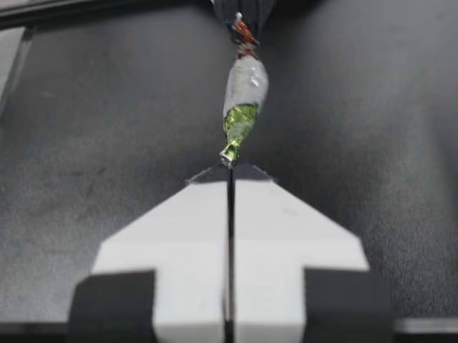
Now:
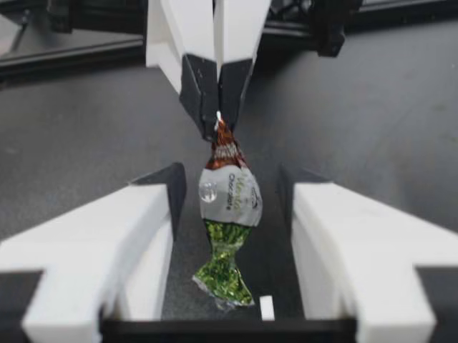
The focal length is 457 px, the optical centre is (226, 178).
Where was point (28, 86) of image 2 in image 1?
[60, 32]
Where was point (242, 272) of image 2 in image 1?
hidden
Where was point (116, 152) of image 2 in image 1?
[149, 96]
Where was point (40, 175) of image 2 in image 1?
[77, 118]
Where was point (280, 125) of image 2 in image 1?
[310, 68]
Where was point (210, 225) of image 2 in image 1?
moved
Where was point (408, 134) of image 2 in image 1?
[439, 76]
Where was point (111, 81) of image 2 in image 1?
[140, 26]
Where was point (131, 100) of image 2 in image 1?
[161, 45]
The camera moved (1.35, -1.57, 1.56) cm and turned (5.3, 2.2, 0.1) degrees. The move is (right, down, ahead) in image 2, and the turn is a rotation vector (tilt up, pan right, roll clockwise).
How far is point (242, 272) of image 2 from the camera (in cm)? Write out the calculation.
In image 1: hidden, so can't triangulate
Depth by eye ≈ 37.6 cm
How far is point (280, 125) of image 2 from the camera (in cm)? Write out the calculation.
In image 1: (310, 68)
Lens distortion: small
Without the rotation = (310, 68) rotated by (-5.3, -2.2, -0.1) degrees = (291, 112)
Parallax in y = 112 - 125 = -13 px
Pixels from centre = 112 - 178 = -66 px
Depth = (focal length × move down - pixels from centre × move ahead) / parallax = (457 × (-1.57) - (-66) × 1.56) / (-13) = (-717.49 - (-102.96)) / (-13) = -614.53 / (-13) = 47.3 cm
